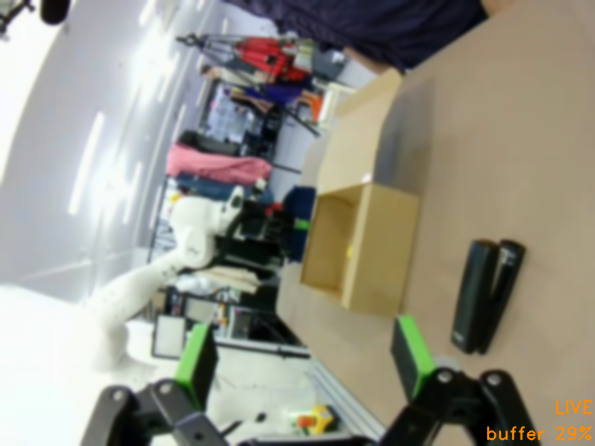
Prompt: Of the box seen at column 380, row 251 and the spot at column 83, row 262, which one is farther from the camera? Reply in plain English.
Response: Of the two, the spot at column 83, row 262 and the box seen at column 380, row 251, the farther is the spot at column 83, row 262.

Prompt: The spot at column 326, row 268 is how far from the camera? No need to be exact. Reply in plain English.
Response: Seen from the camera, the spot at column 326, row 268 lies at a depth of 0.7 m.

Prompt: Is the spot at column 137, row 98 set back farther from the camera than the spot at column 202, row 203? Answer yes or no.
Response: Yes

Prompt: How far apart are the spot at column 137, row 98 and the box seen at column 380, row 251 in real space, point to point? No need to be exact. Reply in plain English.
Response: The estimated distance from the box seen at column 380, row 251 to the spot at column 137, row 98 is 4.8 m.

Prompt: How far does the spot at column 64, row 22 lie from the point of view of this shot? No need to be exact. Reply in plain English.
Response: The spot at column 64, row 22 is at a depth of 1.7 m.

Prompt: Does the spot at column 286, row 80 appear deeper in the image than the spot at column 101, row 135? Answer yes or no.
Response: Yes

